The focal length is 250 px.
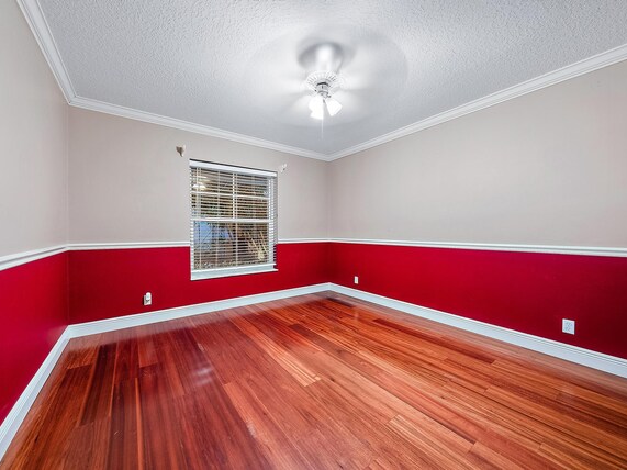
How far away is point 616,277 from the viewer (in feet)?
6.89

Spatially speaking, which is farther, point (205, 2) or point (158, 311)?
point (158, 311)

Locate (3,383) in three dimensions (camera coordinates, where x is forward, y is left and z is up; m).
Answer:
(1.20, 1.64, -0.78)

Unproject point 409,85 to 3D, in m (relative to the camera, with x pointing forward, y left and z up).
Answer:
(2.42, -0.90, 1.43)

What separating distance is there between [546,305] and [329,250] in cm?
290

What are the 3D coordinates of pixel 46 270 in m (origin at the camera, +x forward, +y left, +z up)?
(1.81, 2.11, -0.28)

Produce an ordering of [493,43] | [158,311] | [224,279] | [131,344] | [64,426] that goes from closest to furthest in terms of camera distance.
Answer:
[64,426], [493,43], [131,344], [158,311], [224,279]

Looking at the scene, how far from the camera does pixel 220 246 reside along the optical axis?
3494mm

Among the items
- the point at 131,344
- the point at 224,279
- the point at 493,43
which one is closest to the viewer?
the point at 493,43

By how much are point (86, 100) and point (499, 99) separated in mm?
4257

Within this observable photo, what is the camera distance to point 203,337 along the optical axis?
98.8 inches

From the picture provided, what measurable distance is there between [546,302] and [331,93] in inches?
109

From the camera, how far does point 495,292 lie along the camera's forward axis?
2.71 meters

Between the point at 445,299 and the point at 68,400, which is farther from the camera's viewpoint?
the point at 445,299

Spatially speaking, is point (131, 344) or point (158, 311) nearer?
point (131, 344)

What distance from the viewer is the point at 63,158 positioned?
2.24 metres

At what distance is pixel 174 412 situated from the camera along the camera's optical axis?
1.48 meters

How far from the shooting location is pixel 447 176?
3.06m

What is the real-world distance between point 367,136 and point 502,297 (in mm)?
2603

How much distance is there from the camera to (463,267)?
294 centimetres

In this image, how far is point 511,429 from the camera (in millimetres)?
1474

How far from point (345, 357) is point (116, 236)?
2748 mm

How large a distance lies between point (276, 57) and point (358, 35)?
65cm
